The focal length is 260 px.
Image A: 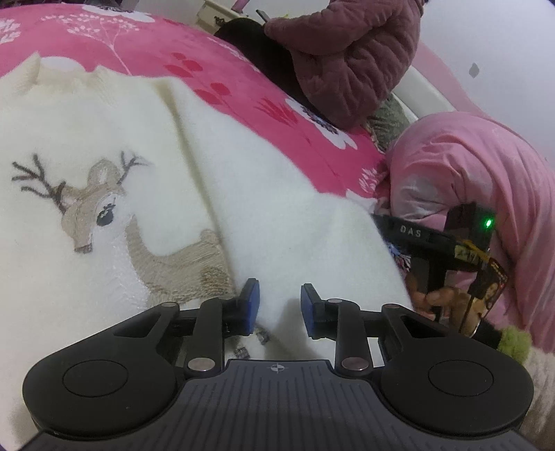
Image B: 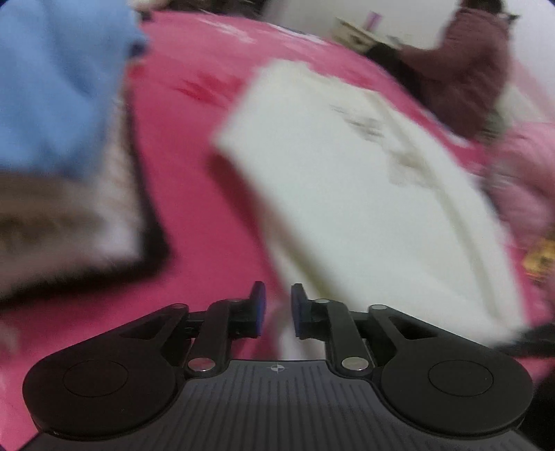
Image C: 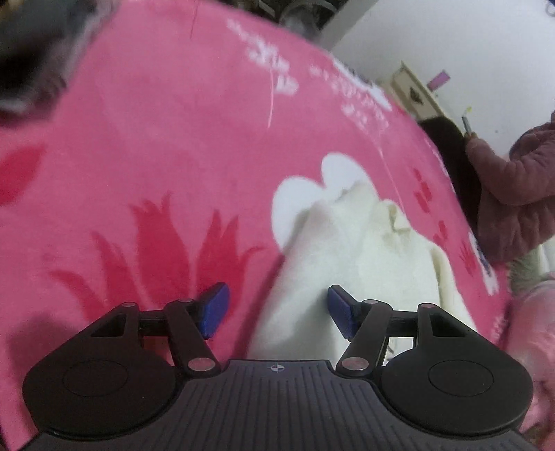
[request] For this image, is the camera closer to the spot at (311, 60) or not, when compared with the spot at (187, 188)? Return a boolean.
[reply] false
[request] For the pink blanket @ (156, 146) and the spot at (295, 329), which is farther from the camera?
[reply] the pink blanket @ (156, 146)
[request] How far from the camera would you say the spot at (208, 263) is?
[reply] 15.9 centimeters
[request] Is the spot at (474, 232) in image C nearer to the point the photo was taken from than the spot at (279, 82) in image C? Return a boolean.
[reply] false
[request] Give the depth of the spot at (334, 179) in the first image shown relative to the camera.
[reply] 39.6 centimeters
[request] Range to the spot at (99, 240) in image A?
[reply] 11.0 centimeters
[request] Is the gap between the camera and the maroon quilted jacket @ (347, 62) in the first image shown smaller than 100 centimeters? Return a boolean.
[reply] true
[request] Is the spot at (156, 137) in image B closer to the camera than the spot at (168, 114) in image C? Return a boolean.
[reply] false
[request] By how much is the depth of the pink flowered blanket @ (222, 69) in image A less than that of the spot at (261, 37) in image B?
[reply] 7.3 centimeters
